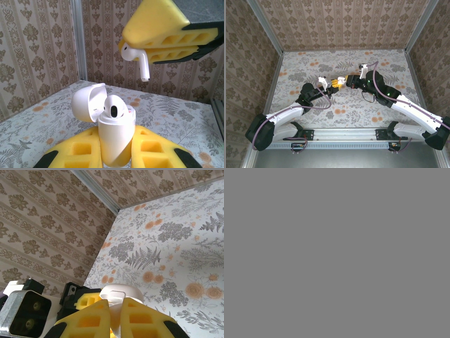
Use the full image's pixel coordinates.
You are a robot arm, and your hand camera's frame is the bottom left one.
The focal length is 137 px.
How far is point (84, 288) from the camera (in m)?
0.218
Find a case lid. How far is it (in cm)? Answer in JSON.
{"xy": [120, 293], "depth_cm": 12.9}
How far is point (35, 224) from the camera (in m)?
0.623
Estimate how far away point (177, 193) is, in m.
0.566
